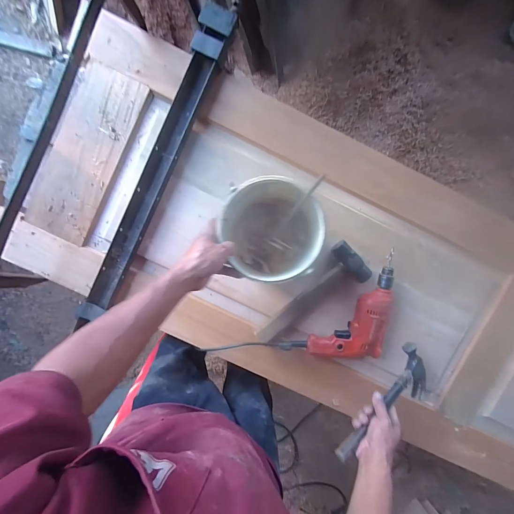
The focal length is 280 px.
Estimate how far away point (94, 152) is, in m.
0.643
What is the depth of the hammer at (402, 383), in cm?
58.5
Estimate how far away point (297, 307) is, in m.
0.644
